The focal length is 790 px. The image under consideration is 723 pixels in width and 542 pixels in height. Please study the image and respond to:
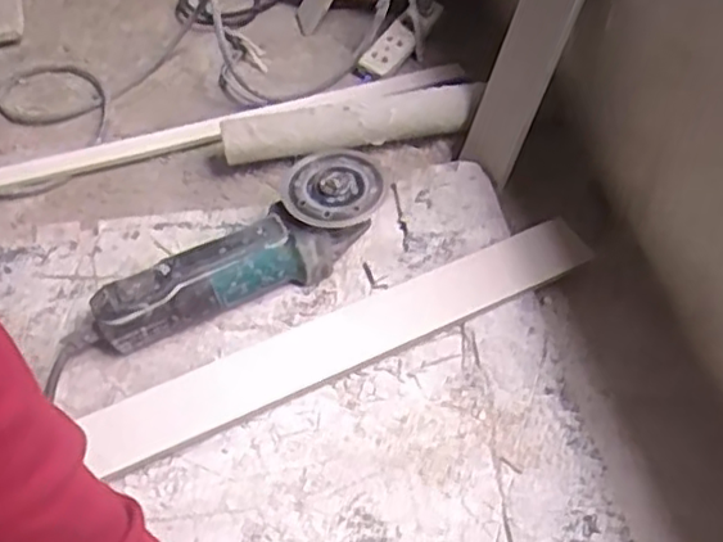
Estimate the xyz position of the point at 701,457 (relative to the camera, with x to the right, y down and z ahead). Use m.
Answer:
(0.269, 0.148, 0.634)

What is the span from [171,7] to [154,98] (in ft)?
0.529

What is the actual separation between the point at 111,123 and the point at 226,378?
1.259 ft

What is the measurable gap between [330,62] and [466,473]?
0.555 metres

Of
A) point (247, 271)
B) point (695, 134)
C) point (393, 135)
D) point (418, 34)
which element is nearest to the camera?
point (695, 134)

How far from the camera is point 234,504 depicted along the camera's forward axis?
0.631 m

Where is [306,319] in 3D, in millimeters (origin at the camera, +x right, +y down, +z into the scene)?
(-51, 45, 735)

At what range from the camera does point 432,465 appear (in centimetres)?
64.1

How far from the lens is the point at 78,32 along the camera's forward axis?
1.043 metres

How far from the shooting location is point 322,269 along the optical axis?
734 mm

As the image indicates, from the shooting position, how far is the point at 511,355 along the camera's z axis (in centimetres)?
69.6

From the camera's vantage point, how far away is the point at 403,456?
2.125ft

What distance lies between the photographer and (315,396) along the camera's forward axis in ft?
2.244

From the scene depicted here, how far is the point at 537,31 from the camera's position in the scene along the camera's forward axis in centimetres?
76.9

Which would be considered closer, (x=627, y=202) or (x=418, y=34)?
(x=627, y=202)

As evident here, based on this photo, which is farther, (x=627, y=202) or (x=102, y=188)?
(x=102, y=188)

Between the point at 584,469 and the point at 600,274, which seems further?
the point at 600,274

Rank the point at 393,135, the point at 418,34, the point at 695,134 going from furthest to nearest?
the point at 418,34, the point at 393,135, the point at 695,134

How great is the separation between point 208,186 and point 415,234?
248mm

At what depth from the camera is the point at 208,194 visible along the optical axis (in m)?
0.864

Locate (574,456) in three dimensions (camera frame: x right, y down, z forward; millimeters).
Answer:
(170, 148, 636)

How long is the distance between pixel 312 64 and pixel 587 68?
0.382m

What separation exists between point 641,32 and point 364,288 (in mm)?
325
